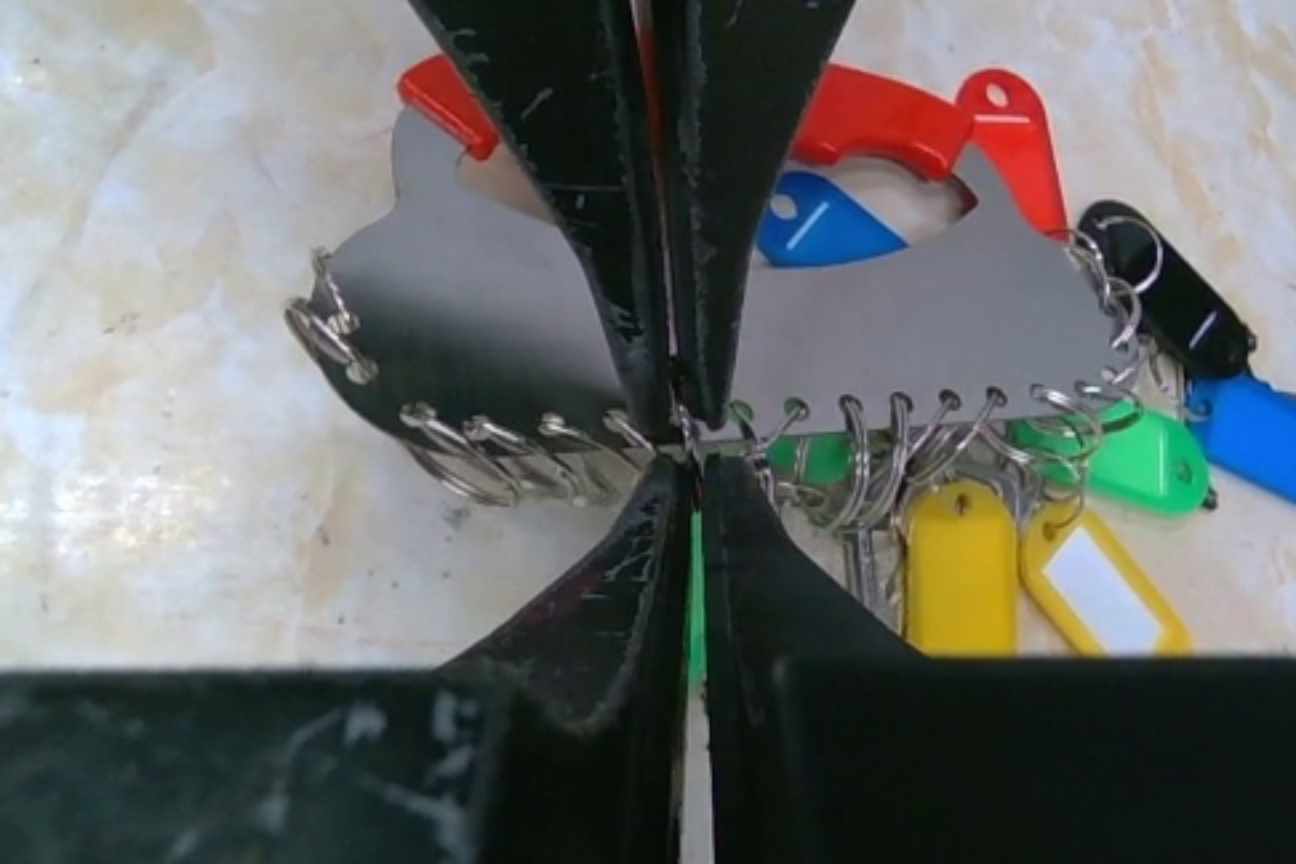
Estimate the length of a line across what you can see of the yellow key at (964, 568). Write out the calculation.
Real span ~ 2.2 cm
Edges: (905, 568), (1017, 568)
Span in the image = 1017 - 905 = 112 px
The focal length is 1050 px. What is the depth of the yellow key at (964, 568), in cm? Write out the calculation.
Depth = focal length * real span / span in the image = 1050 * 2.2 / 112 = 20.6 cm
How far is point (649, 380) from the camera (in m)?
0.136
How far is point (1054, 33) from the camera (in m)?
0.245
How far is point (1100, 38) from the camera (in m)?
0.249
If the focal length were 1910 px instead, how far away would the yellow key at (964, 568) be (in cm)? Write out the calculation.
Depth = focal length * real span / span in the image = 1910 * 2.2 / 112 = 37.5 cm
